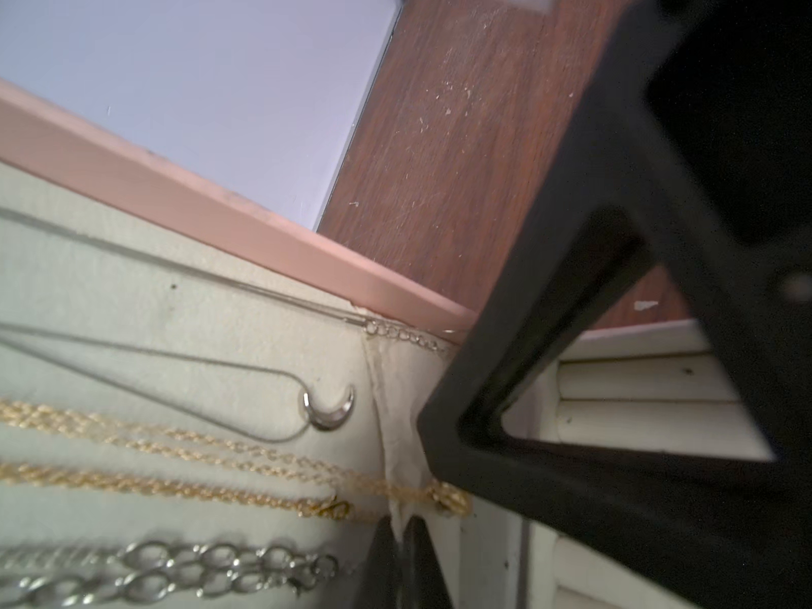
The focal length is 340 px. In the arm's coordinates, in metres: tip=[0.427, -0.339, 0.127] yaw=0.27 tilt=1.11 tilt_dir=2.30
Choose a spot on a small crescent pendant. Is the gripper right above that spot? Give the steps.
Small crescent pendant: pixel (329, 414)
Where the gripper would land: (411, 520)
Offset right in the picture ≈ -0.006 m
Offset up in the picture ≈ 0.026 m
Picture right, in the arm's axes = (cos(yaw), sin(yaw)) = (cos(0.27), sin(0.27)) = (0.964, 0.267)
Picture up, in the arm's axes = (-sin(yaw), cos(yaw)) = (-0.267, 0.964)
Move = offset right × picture right + offset up × picture up = -0.006 × (0.964, 0.267) + 0.026 × (-0.267, 0.964) = (-0.013, 0.023) m
New position = tip + move = (0.427, -0.339) + (-0.013, 0.023) = (0.414, -0.316) m
Distance to move = √((-0.013)² + 0.023²) = 0.026 m
Lined up (within 0.02 m)? 0.026 ≥ 0.02, so no
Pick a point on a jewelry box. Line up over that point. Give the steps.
Jewelry box: pixel (201, 203)
Where the gripper would land: (411, 520)
Offset right in the picture ≈ 0.001 m
Offset up in the picture ≈ 0.060 m
Picture right, in the arm's axes = (cos(yaw), sin(yaw)) = (cos(0.27), sin(0.27)) = (0.964, 0.267)
Picture up, in the arm's axes = (-sin(yaw), cos(yaw)) = (-0.267, 0.964)
Move = offset right × picture right + offset up × picture up = 0.001 × (0.964, 0.267) + 0.060 × (-0.267, 0.964) = (-0.015, 0.058) m
New position = tip + move = (0.427, -0.339) + (-0.015, 0.058) = (0.412, -0.281) m
Distance to move = √((-0.015)² + 0.058²) = 0.060 m
Lined up already (within 0.02 m)? 0.060 ≥ 0.02, so no
